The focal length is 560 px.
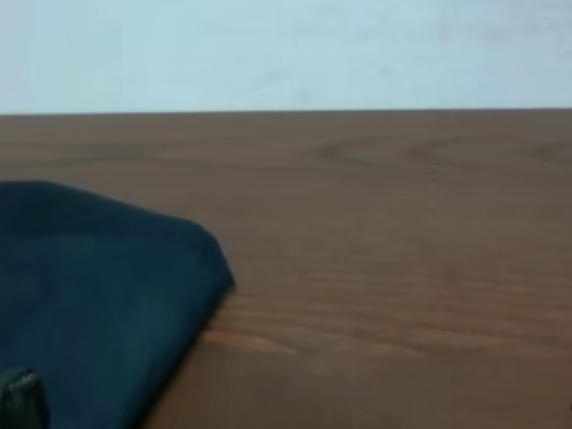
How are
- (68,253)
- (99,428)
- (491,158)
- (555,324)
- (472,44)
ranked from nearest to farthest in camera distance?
(99,428), (555,324), (68,253), (491,158), (472,44)

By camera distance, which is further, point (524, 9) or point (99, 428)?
point (524, 9)

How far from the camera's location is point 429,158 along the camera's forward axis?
1.672ft

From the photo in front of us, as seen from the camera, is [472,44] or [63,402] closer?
[63,402]

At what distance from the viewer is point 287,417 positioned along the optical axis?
0.29 meters

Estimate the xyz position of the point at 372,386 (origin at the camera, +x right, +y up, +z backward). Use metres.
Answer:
(0.046, -0.092, -0.301)

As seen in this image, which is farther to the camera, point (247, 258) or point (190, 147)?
point (190, 147)

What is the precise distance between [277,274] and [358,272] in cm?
5.5

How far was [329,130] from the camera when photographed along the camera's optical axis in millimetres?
570

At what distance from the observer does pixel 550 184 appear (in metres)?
0.46

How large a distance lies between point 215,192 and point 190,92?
0.616ft

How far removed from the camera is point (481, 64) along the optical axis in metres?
0.57

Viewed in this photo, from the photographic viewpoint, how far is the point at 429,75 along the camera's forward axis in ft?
1.90

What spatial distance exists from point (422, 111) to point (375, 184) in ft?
0.53

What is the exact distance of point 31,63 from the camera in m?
0.62

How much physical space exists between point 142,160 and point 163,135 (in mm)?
53

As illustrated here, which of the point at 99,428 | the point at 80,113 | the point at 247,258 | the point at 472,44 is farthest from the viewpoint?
the point at 80,113

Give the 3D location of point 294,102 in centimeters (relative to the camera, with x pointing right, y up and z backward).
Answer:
(1.0, 12.2, -61.3)

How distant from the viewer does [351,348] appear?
324 mm

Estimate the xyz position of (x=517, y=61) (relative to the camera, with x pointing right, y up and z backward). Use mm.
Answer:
(238, 157, -560)

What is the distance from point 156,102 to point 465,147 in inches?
13.38

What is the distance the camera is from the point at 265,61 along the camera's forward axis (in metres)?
0.59

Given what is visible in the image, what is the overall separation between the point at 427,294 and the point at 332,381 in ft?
0.30
